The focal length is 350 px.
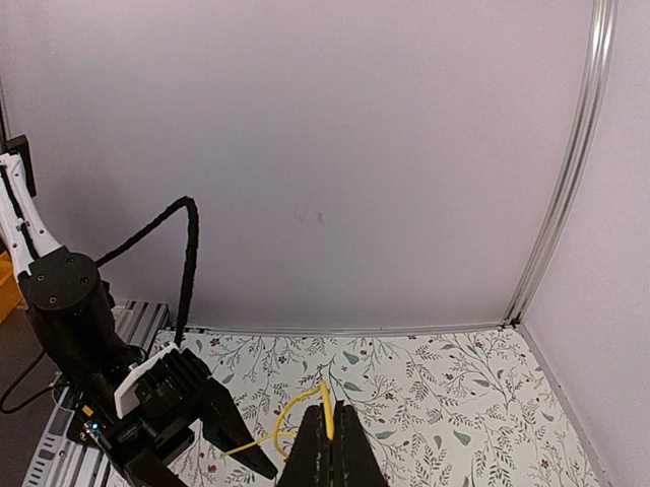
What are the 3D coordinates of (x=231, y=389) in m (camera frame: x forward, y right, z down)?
(0.484, -0.146, 0.226)

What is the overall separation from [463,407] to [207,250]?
49.6 centimetres

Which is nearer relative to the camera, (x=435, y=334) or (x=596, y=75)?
(x=596, y=75)

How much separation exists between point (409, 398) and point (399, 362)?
7.3 centimetres

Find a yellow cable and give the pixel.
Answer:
[324, 391]

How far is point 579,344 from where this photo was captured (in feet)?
1.565

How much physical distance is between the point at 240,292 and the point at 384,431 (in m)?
0.351

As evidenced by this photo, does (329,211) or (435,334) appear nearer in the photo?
(329,211)

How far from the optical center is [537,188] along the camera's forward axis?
534 mm

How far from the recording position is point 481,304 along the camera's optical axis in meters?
0.667

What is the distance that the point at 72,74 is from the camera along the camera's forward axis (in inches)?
15.62

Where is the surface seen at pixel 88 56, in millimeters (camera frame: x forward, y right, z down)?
(387, -360, -281)

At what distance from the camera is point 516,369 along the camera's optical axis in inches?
20.92

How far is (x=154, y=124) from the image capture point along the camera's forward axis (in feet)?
1.495

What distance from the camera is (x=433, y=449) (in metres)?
0.410

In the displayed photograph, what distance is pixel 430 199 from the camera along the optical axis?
0.540 metres

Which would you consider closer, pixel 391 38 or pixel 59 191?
pixel 391 38

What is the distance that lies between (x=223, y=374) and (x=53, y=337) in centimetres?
35.4
